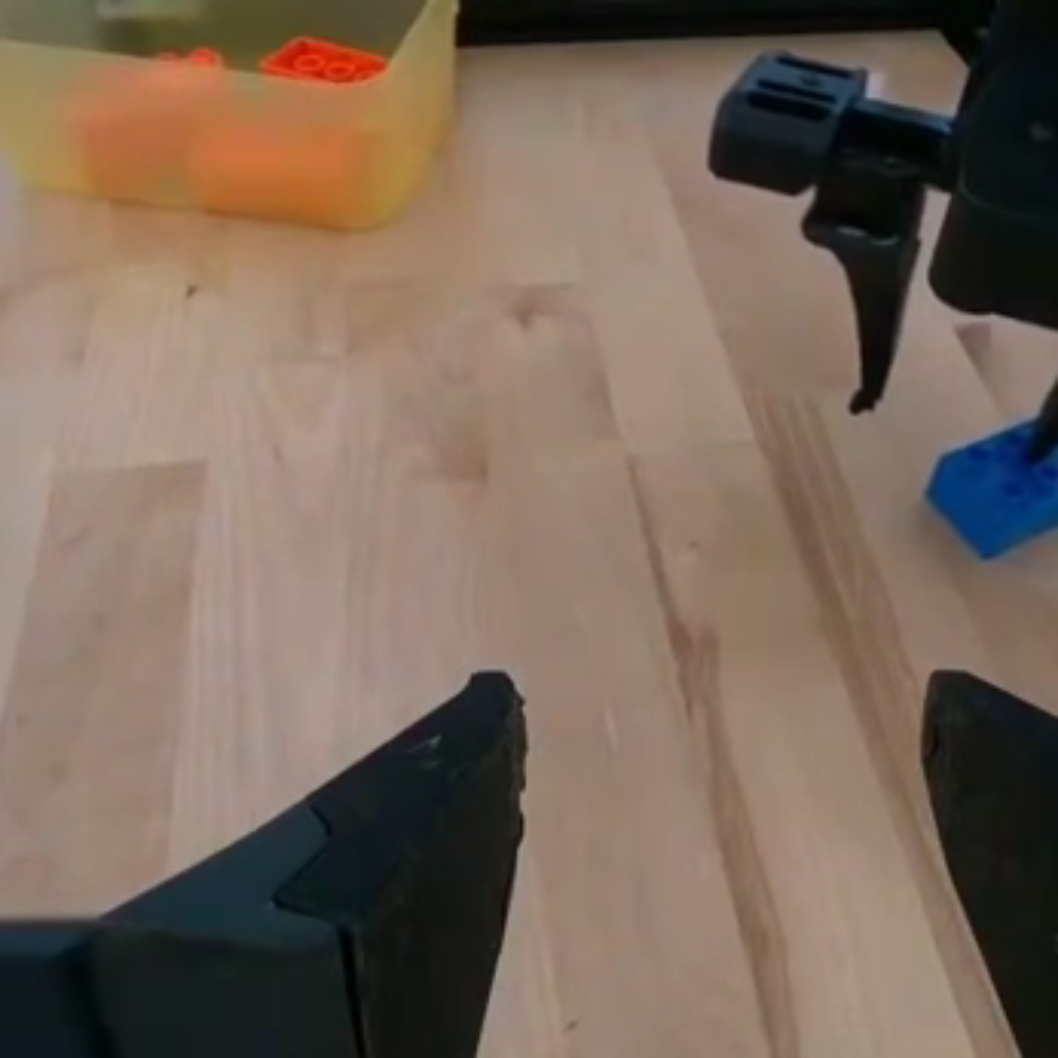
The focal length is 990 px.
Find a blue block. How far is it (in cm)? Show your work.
Pixel: (1007, 499)
Edges: (1013, 429), (1057, 523)
Span in pixels = √((1057 − 1013)² + (523 − 429)²) = 104 px
Physical span ≈ 3.4 cm
Depth = focal length × physical span ÷ span in pixels = 990 × 3.4 ÷ 104 = 32.4 cm
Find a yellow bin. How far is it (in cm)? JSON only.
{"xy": [117, 123], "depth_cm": 38.1}
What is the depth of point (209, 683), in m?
0.277
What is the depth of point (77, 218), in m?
0.405
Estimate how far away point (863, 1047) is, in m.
0.228
